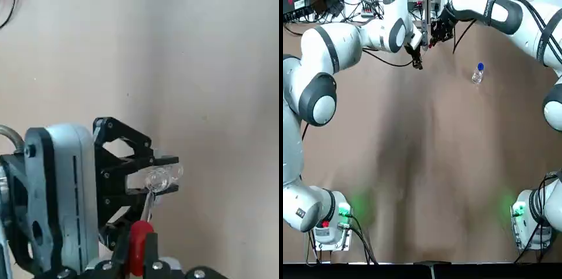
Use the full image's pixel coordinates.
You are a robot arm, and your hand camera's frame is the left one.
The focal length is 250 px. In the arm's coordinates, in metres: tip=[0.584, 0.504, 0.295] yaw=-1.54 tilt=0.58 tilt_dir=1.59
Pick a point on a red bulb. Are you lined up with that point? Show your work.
Red bulb: pixel (137, 241)
Going straight down, the gripper lands at: (249, 174)
Offset right in the picture ≈ 0.007 m, after correcting for the viewing angle (in raw pixels, the point is left of the landing spot)
Offset up in the picture ≈ 0.008 m, after correcting for the viewing angle (in raw pixels, the point is below the landing spot)
Picture right, in the arm's axes = (cos(yaw), sin(yaw)) = (cos(-1.54), sin(-1.54)) = (0.031, -1.000)
Picture up, in the arm's axes = (-sin(yaw), cos(yaw)) = (1.000, 0.031)
Move = offset right × picture right + offset up × picture up = 0.007 × (0.031, -1.000) + 0.008 × (1.000, 0.031) = (0.008, -0.007) m
New position = tip + move = (0.584, 0.504) + (0.008, -0.007) = (0.592, 0.497) m
Length of the move = √(0.008² + (-0.007)²) = 0.011 m
Lined up (within 0.02 m)? 0.011 < 0.02, so yes
